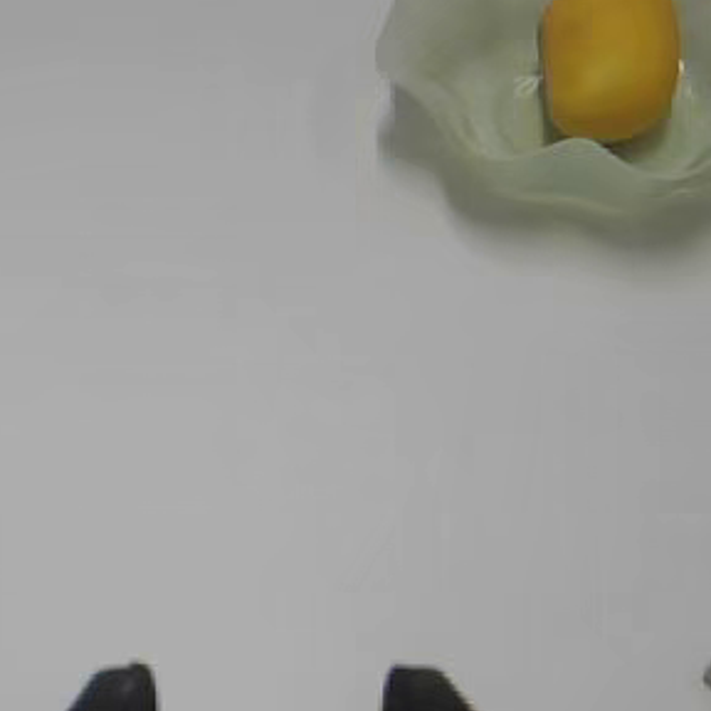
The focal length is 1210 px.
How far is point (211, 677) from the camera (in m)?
0.395
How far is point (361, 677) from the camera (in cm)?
39.4
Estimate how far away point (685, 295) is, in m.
0.511
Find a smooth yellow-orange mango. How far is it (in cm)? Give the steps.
Position in the image: (608, 35)
Endpoints: (544, 59), (680, 47)
Apparent size = sqrt((680 - 544)^2 + (59 - 47)^2) = 137 px
Actual size ≈ 6.0 cm
Distance = focal length * actual size / apparent size = 1210 * 6.0 / 137 = 53.0 cm
